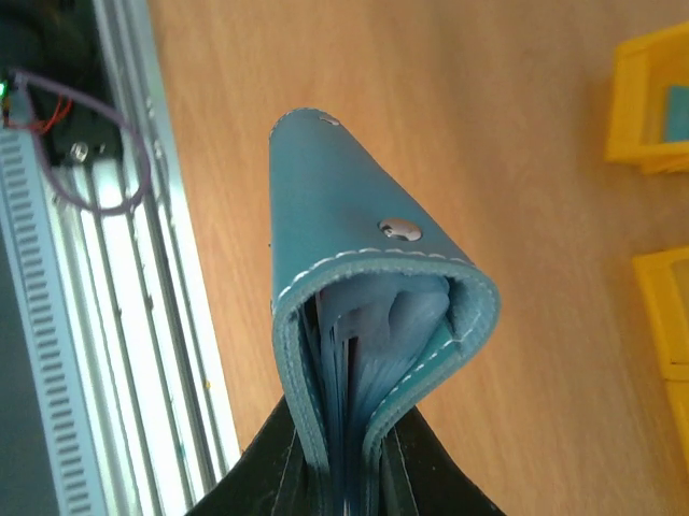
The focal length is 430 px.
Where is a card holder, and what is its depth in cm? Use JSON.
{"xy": [383, 309], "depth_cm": 7.8}
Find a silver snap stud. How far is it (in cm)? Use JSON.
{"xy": [395, 228], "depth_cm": 7.1}
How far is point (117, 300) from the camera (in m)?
0.401
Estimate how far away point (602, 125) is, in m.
0.438
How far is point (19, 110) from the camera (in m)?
0.390
